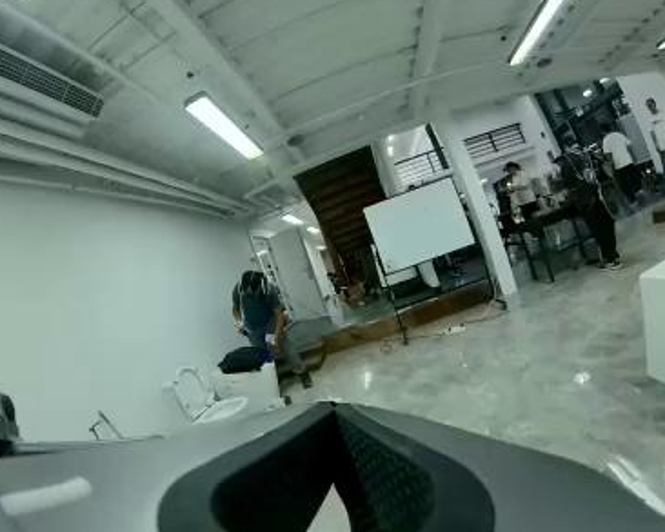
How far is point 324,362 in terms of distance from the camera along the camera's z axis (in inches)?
132.82

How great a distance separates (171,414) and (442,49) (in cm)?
407.0

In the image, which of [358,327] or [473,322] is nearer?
[473,322]

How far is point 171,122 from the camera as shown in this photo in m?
2.05

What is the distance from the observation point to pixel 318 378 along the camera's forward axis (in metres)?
2.90

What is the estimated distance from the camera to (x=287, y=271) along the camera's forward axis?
15.670ft

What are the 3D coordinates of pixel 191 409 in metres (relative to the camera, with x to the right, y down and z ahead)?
(-1.037, 1.052, 1.754)

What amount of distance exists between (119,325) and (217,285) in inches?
63.51

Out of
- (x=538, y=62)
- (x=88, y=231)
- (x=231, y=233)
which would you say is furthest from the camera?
(x=231, y=233)

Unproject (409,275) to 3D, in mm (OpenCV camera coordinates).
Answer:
(1229, 143, 4255)

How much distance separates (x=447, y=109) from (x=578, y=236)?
2.45 m

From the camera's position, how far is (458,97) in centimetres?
316.9

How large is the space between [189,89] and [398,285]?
12.132 ft

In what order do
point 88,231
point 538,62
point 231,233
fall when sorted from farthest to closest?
point 231,233 → point 538,62 → point 88,231

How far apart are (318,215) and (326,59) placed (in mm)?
2847

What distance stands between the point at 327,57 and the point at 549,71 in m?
3.53

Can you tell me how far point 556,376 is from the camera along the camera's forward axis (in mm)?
1307

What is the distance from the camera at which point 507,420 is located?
119.3cm

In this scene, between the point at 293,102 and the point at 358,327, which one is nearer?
the point at 293,102

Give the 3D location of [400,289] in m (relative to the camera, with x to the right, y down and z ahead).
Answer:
(1.079, 0.374, 4.245)

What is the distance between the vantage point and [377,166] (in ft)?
13.92

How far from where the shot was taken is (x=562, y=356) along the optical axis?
1.45m

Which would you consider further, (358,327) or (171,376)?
(358,327)
